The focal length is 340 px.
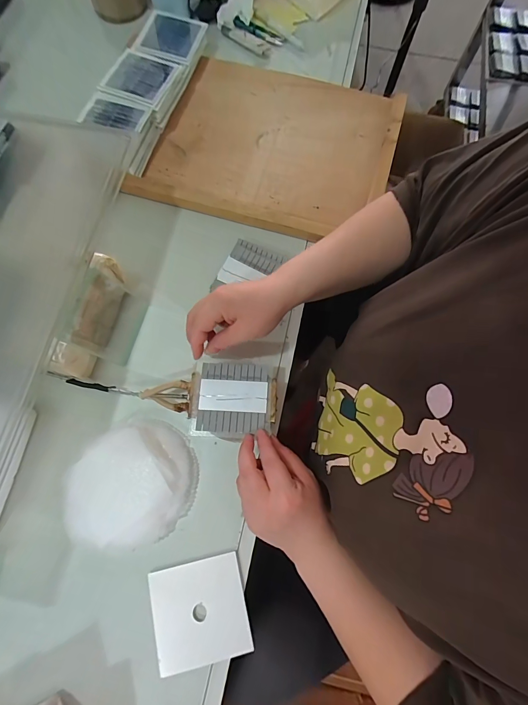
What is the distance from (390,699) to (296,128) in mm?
718

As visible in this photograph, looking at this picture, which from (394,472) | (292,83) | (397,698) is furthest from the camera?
(292,83)

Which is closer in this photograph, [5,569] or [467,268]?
[467,268]

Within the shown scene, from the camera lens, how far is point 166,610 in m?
0.366

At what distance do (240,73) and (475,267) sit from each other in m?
0.605

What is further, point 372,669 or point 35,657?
point 35,657

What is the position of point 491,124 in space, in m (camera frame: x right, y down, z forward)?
(0.789, -0.789, 1.166)

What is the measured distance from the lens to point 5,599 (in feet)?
1.228

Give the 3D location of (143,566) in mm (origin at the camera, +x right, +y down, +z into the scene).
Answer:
(-137, 241, 380)

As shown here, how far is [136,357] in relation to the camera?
0.447 m

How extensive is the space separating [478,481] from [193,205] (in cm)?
47.9

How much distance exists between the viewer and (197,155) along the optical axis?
53.5 cm

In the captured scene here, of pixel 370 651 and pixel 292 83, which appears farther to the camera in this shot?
pixel 292 83

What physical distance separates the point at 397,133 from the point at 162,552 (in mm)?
666

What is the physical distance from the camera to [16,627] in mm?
366

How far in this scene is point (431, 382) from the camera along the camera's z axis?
0.251 metres

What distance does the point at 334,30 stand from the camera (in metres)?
0.747

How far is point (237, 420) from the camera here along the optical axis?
0.382m

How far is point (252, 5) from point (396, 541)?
871 millimetres

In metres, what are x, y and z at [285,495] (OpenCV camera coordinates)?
(0.021, 0.137, 0.323)

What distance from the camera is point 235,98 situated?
58.2 centimetres

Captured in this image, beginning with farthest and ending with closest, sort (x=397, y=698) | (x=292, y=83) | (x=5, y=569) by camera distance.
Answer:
(x=292, y=83) → (x=5, y=569) → (x=397, y=698)

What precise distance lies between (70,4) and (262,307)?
2.616 ft
